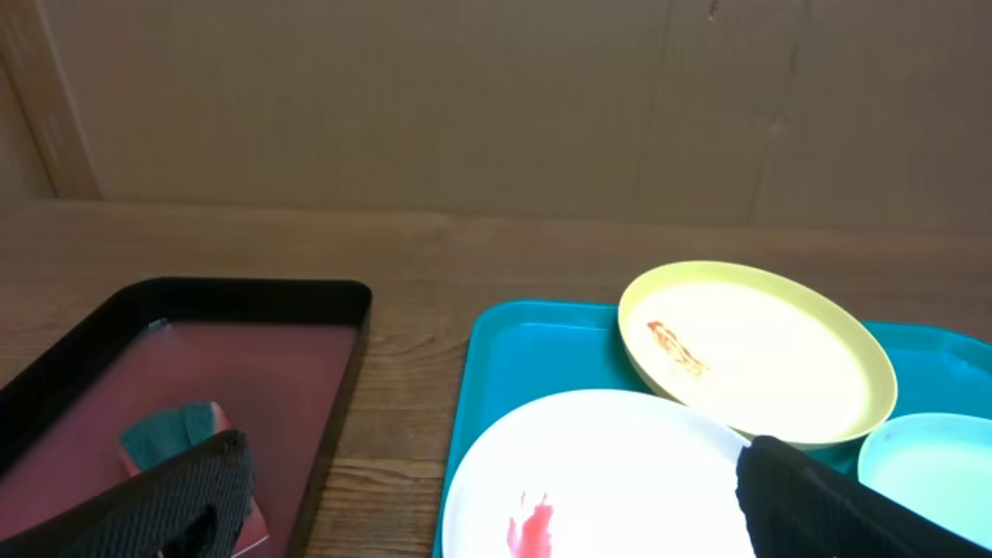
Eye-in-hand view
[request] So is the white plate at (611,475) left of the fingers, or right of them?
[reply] Right
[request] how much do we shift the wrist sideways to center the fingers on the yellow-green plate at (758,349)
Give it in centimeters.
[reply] Right: 20.1 centimetres
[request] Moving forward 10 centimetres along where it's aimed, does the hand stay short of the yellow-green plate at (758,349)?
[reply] Yes
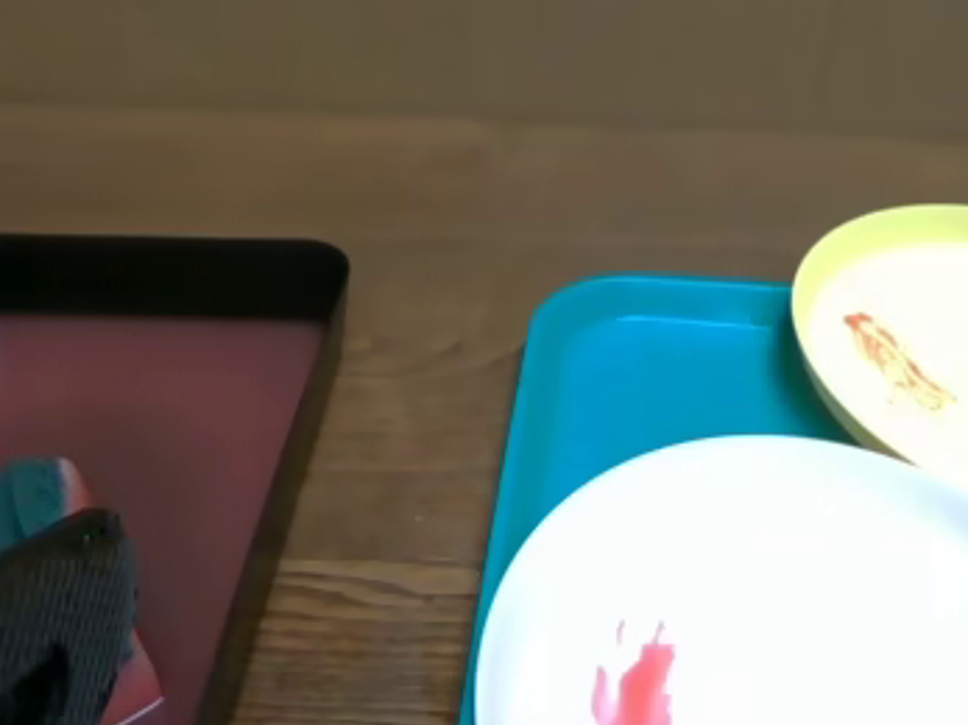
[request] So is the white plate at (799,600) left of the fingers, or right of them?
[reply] Right
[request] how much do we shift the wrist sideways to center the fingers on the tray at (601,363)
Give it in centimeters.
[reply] Right: 1.1 centimetres
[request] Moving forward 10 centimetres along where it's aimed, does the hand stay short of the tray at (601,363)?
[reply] Yes
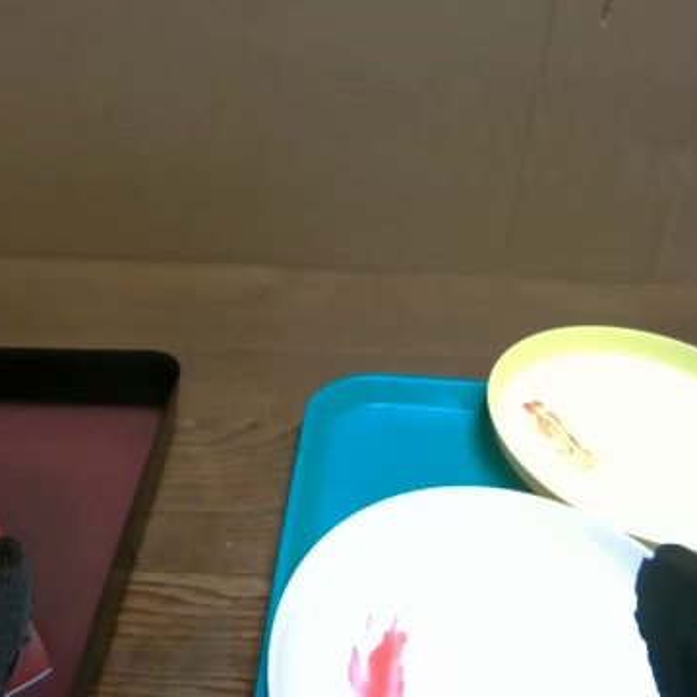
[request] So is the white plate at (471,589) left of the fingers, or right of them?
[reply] Right
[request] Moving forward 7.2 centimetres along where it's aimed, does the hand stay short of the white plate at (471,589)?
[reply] Yes
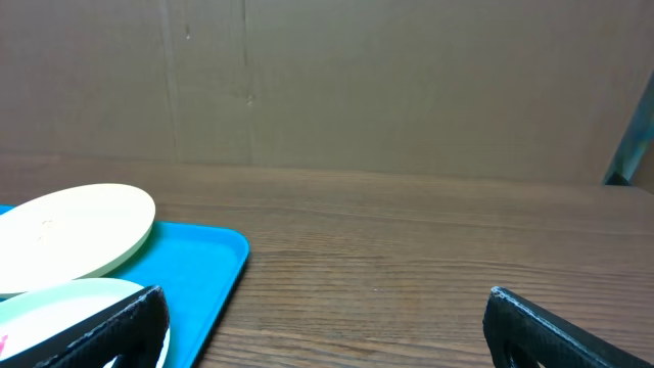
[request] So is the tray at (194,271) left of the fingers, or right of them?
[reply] Left
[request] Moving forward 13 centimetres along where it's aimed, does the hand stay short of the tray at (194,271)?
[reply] Yes
